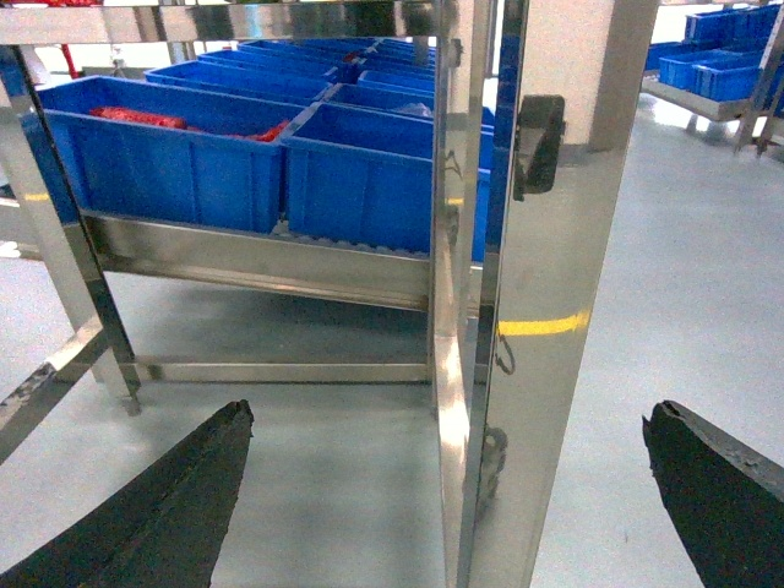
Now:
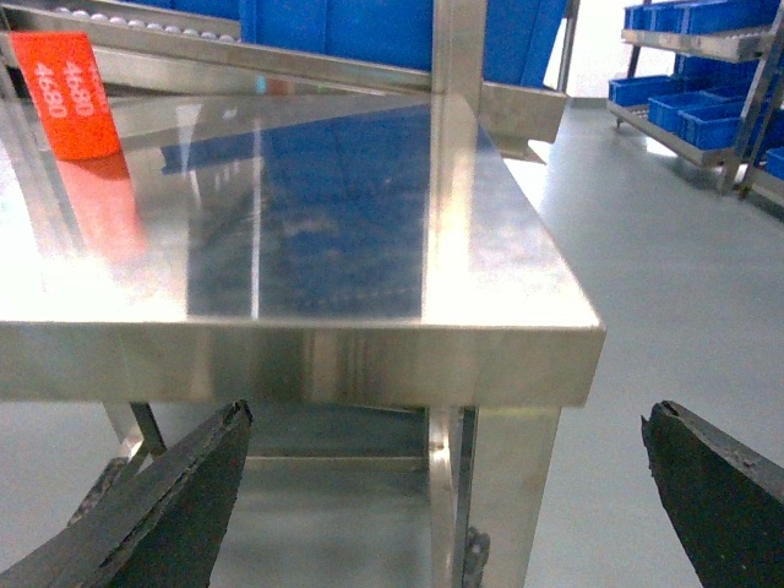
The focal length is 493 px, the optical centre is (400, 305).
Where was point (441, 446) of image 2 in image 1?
[449, 335]
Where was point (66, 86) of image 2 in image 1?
out of view
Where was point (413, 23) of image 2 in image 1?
out of view
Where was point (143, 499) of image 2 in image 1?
on the gripper
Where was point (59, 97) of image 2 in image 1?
out of view
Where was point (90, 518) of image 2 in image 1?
on the gripper
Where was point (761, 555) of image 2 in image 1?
on the gripper
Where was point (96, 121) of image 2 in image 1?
out of view
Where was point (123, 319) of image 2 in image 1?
out of view
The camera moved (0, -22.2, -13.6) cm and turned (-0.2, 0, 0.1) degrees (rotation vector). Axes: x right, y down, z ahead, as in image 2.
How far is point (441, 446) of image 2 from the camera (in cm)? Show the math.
Match in image 1: (449, 335)
Lens distortion: small
With the camera's turn undone = (449, 335) rotated by (0.2, 0, -0.1) degrees = (449, 333)
Parallax in y = 333 - 446 = -113 px
Pixels from centre = 333 - 305 = 28 px
Depth = (focal length × move down - pixels from centre × move ahead) / parallax = (493 × (-22.2) - 28 × (-13.6)) / (-113) = (-10944.6 - (-380.8)) / (-113) = -10563.8 / (-113) = 93.5 cm
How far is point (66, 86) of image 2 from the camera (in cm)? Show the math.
Match in image 1: out of view, so can't triangulate
Depth ≈ 35.9 cm
